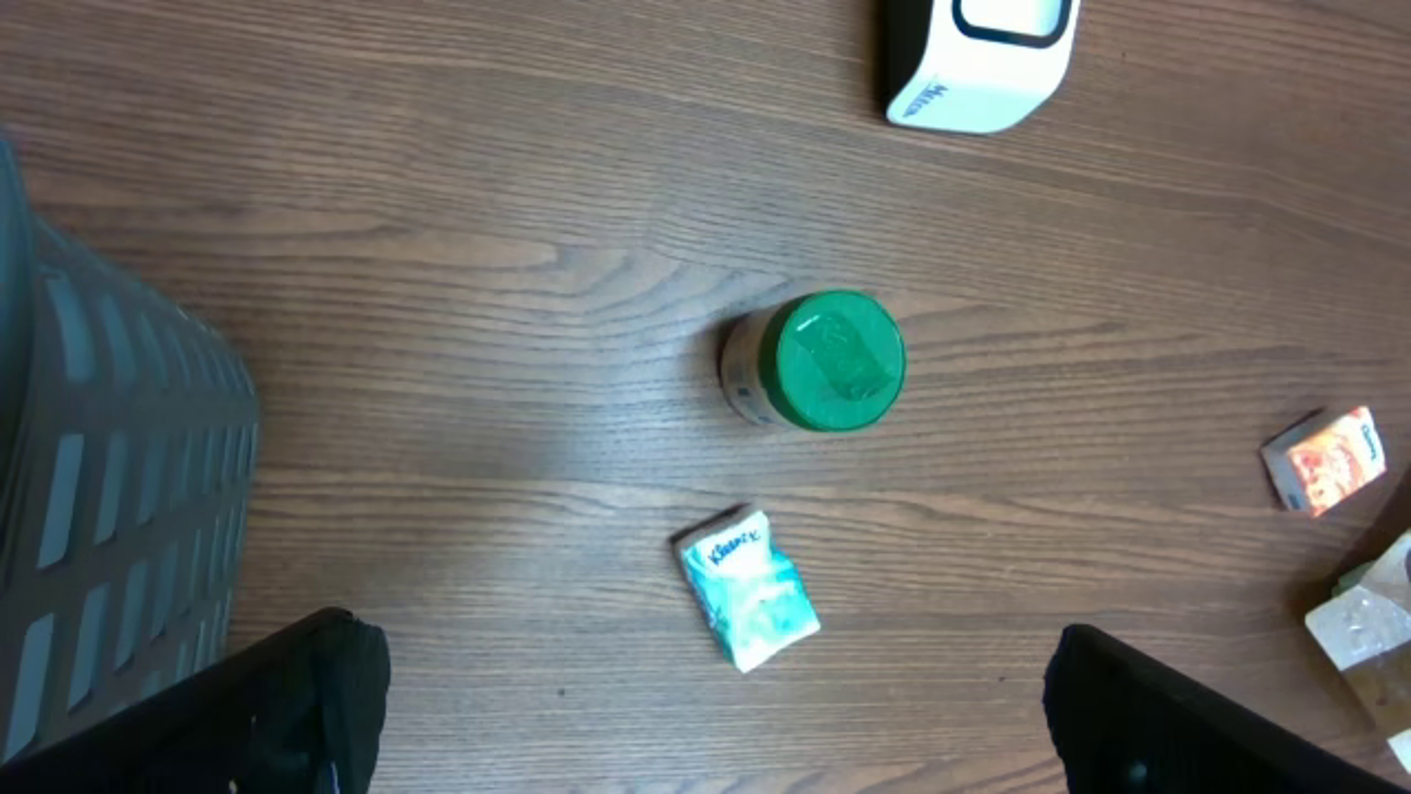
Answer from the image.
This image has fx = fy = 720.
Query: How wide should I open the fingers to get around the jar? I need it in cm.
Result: 6.1 centimeters.
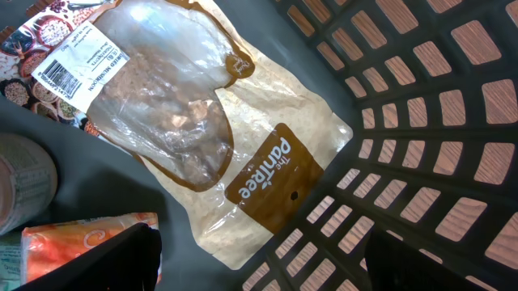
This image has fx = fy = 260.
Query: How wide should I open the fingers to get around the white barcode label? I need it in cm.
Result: 4.8 centimeters.
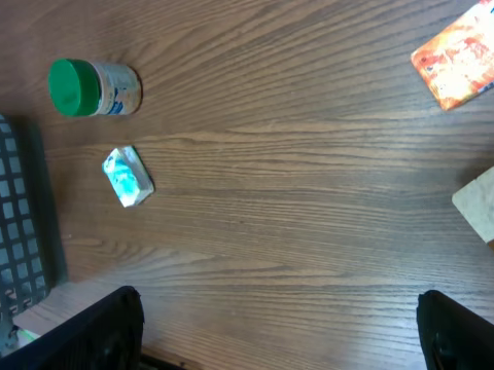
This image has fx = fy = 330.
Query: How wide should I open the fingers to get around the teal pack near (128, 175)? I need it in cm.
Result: 5.1 centimeters.
